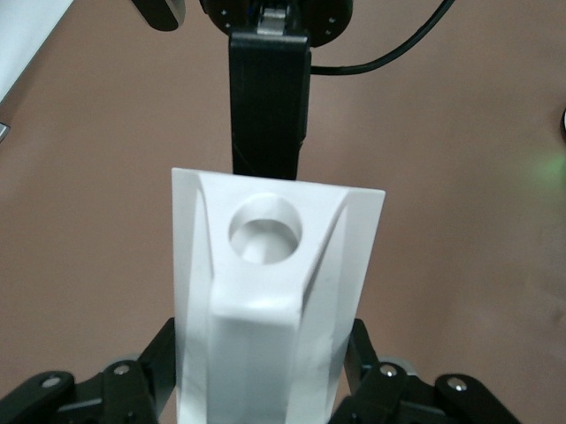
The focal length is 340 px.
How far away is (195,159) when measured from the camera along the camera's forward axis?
592mm

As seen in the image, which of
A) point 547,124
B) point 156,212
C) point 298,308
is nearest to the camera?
point 298,308

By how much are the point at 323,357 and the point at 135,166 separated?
1.808ft

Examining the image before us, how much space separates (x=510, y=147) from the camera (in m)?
0.638

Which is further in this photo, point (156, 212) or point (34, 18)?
point (34, 18)

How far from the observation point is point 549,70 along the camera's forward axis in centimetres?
67.3

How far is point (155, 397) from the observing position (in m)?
0.122

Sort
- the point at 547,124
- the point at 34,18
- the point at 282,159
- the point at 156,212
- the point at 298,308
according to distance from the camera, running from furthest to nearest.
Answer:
the point at 547,124
the point at 34,18
the point at 156,212
the point at 282,159
the point at 298,308

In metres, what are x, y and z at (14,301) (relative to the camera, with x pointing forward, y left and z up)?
(0.535, 0.427, -0.135)

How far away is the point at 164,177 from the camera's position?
58.3 centimetres

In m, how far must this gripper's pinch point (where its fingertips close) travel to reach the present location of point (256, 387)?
0.054

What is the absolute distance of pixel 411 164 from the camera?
2.028 ft

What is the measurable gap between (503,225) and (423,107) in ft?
0.855

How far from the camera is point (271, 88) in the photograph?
15.3 cm

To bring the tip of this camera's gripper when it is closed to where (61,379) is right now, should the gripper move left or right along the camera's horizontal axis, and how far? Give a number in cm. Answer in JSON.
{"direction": "left", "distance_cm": 5.9}

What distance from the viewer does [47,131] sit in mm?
583

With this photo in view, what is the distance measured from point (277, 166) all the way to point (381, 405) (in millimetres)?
122

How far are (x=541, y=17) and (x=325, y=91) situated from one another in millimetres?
483

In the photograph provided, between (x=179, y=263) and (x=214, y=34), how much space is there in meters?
0.631

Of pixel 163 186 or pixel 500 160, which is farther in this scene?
pixel 500 160

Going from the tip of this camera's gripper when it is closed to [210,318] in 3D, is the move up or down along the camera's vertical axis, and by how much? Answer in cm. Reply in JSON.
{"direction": "up", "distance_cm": 3.1}

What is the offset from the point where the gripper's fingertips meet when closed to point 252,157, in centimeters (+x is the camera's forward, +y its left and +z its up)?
(1.3, 0.7, 9.2)

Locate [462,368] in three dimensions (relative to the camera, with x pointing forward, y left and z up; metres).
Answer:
(0.566, -0.295, -0.255)

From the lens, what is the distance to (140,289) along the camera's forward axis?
552 mm

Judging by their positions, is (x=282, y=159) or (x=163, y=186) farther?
(x=163, y=186)

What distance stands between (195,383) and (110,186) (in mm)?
536

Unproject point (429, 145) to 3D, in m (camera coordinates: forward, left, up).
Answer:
(0.627, -0.264, 0.130)
